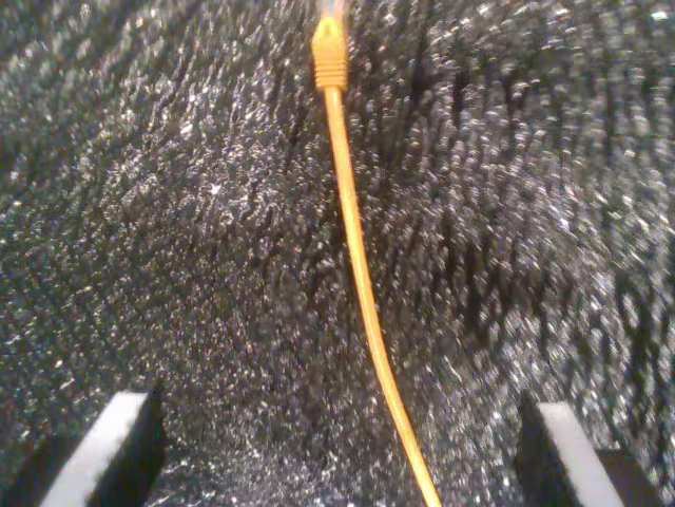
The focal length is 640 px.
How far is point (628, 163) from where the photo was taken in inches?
10.21

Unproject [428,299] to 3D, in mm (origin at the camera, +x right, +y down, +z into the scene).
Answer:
(34, 20, 265)

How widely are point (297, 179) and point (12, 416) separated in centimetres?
15.3

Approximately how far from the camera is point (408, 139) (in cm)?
25.9

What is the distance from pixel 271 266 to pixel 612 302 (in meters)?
0.140

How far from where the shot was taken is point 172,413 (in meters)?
0.268

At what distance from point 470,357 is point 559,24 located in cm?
13.8

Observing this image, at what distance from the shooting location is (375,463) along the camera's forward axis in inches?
10.65

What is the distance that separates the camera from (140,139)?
0.853 feet

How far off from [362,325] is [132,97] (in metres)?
0.131

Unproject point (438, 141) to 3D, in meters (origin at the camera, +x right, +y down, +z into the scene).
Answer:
(0.037, -0.044, 0.259)

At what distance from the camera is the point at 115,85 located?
258mm

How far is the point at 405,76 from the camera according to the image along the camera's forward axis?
0.257 meters

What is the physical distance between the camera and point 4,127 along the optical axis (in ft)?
0.850

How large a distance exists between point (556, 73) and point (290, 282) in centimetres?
13.6

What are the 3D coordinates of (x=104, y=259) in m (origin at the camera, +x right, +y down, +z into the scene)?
(-0.098, 0.003, 0.263)

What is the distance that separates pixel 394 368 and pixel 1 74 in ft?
0.650

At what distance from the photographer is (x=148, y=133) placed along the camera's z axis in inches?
10.23
